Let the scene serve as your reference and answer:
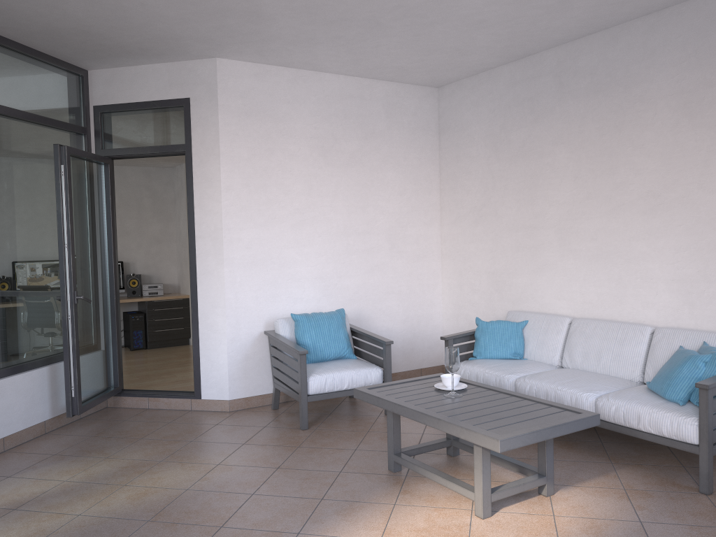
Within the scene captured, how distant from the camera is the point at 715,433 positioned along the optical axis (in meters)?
3.29

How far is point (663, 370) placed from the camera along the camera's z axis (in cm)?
375

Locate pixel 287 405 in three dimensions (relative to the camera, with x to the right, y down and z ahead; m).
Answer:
(-0.60, 1.17, 5.29)

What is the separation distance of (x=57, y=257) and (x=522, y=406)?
147 inches

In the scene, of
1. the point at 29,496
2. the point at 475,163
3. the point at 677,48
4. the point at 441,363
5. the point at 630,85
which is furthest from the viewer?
the point at 441,363

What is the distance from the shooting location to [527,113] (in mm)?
5246

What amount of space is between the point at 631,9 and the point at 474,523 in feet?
11.3

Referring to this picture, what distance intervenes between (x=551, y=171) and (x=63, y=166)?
3.77 metres

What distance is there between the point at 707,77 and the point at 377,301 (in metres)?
3.20

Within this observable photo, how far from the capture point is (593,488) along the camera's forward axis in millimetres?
3401

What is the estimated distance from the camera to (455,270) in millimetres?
6120

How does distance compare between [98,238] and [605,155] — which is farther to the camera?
[98,238]

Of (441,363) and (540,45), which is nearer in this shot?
(540,45)

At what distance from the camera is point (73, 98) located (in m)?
5.13

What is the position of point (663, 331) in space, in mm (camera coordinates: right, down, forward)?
(2019, 413, 4092)

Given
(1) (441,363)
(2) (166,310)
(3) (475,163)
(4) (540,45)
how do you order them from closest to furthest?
(4) (540,45) < (3) (475,163) < (1) (441,363) < (2) (166,310)

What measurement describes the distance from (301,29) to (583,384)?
311cm

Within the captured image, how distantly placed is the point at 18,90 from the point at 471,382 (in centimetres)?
385

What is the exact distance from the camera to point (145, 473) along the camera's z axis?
380 centimetres

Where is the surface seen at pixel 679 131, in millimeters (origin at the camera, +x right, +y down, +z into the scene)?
(2148, -912, 4137)

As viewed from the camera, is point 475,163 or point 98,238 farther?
point 475,163

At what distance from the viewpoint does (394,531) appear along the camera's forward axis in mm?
2966

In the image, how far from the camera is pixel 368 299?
5844 mm
